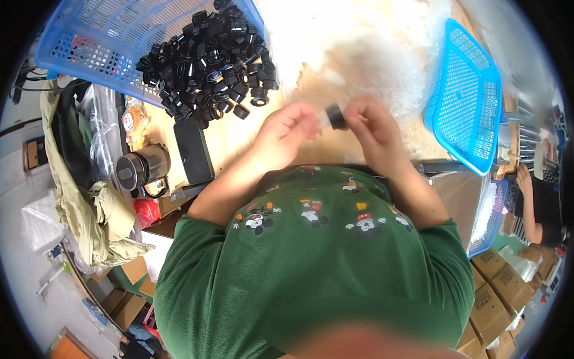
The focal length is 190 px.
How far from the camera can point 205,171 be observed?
0.42 meters

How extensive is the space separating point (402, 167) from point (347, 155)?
0.574ft

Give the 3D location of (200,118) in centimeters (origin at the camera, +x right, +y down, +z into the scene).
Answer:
(-19.1, -13.7, 37.9)

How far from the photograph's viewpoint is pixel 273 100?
1.231ft

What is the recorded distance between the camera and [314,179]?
0.32 m

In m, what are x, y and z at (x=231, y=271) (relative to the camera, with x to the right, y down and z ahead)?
(-0.057, 0.093, 0.172)

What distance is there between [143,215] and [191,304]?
1.665ft

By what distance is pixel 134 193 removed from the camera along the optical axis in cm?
46.9

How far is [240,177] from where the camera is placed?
27.6 cm

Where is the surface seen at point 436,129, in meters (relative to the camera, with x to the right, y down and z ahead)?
(0.300, -0.105, 0.286)

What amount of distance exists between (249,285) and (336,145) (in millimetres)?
327

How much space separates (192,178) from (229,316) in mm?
368

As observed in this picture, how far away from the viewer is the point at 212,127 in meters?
0.40

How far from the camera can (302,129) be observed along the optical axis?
0.797 feet

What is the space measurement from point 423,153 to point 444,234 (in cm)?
24.3

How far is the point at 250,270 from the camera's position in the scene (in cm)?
17.4

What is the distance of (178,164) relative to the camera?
0.45 meters

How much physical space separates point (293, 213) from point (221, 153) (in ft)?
0.86
